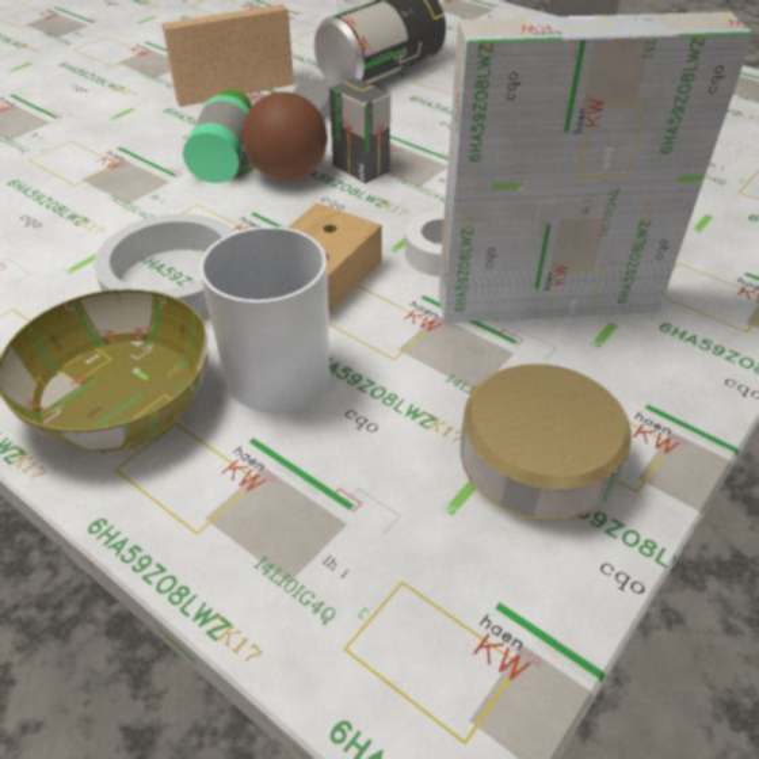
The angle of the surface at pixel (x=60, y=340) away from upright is 26 degrees.
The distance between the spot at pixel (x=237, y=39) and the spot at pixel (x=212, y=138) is 0.159 meters.
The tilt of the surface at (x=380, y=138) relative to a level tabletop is 90 degrees.
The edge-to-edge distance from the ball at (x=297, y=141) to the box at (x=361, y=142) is 0.005 meters.
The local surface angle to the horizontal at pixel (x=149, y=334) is 59 degrees.
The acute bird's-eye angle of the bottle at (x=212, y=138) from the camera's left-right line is 86 degrees.
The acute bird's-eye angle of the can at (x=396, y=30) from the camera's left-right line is 45 degrees.
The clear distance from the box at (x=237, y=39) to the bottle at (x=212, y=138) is 0.055 meters.
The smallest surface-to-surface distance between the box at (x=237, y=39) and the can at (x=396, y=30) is 0.022 meters.
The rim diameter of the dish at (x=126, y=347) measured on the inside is 0.111 meters.
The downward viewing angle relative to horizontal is 45 degrees.
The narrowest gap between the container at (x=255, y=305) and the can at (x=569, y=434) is 0.086 meters.
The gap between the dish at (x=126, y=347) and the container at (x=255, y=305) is 0.003 meters.
